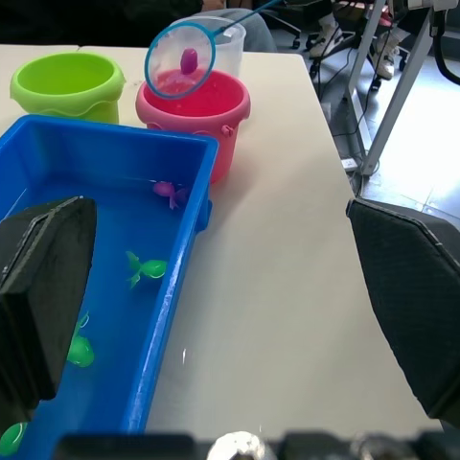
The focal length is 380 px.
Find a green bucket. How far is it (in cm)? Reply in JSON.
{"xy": [45, 79], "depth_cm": 43.0}
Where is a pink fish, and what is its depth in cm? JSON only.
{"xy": [165, 189], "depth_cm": 37.2}
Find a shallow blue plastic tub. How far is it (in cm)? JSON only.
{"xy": [48, 158], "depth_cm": 38.6}
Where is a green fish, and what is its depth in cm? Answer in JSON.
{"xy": [154, 268], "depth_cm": 31.7}
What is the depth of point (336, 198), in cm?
40.9
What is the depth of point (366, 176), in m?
1.419
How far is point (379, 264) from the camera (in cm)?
8.5
